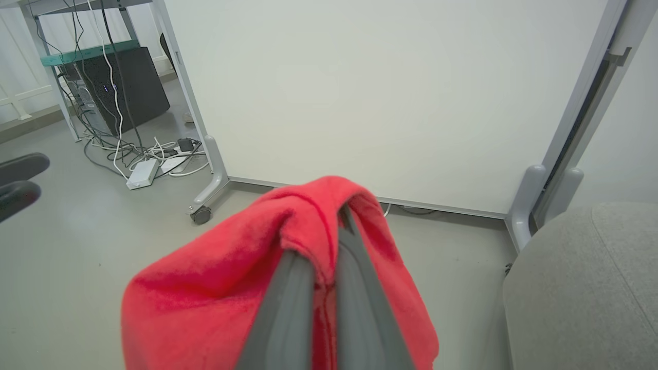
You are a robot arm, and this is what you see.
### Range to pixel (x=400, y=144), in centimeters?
It's 65.9 cm away.

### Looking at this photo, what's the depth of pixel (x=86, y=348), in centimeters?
It's about 53.5 cm away.

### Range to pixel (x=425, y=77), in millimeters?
Looks like 552 mm.

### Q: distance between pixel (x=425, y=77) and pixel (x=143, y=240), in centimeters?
It's about 95.6 cm.

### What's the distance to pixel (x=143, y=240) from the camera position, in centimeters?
Looks like 80.9 cm.

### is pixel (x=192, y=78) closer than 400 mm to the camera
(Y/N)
N.

